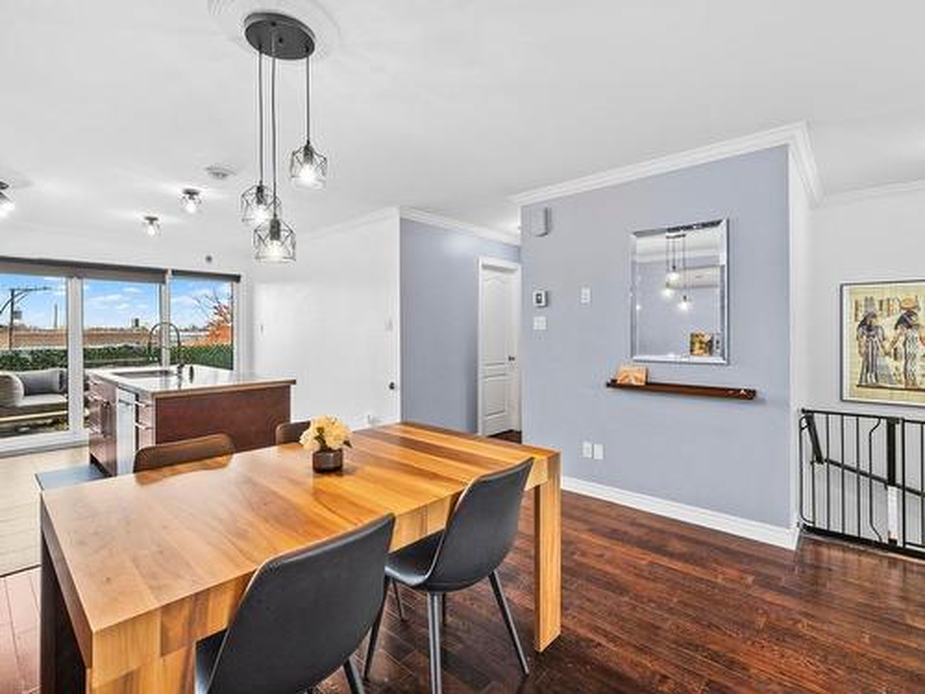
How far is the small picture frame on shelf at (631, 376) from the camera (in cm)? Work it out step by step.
Edges: (615, 375), (648, 377)
Actual size ~ 23.3 cm
Apparent size = sqrt((648 - 615)**2 + (377 - 375)**2) = 33 px
Focal length ~ 490 px
Depth = focal length * actual size / apparent size = 490 * 23.3 / 33 = 346.0 cm
